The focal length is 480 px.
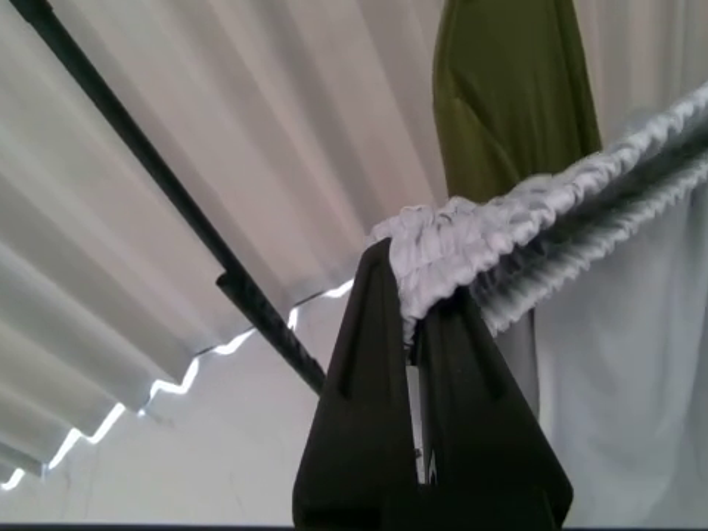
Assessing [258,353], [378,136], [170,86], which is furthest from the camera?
[258,353]

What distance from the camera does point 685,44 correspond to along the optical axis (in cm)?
138.4

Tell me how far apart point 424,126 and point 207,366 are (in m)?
1.04

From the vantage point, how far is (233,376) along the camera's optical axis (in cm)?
154.4

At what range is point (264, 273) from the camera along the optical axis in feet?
4.89

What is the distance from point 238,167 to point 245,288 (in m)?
0.73

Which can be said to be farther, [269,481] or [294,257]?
[294,257]

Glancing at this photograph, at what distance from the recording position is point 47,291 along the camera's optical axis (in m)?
1.29

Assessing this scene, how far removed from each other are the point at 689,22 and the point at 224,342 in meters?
1.71

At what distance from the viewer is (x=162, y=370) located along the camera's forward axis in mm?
1549

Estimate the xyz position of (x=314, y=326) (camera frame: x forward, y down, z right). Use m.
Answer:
(1.550, 0.196, -0.125)

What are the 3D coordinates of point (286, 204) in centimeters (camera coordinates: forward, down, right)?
(137.4, -17.5, -19.0)

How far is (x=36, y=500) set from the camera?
59.00 inches

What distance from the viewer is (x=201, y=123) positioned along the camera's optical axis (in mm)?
1178

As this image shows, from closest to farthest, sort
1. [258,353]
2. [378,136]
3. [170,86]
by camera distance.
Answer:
[170,86] < [378,136] < [258,353]

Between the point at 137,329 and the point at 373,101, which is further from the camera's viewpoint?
the point at 137,329

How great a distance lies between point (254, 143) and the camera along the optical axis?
124.8cm

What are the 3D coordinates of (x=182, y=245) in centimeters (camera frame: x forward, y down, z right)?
(132.7, -5.5, -47.2)

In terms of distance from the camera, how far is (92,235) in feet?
4.12

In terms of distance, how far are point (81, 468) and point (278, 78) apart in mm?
1338

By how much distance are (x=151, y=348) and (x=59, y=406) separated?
349 mm

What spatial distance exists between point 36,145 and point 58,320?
0.52m
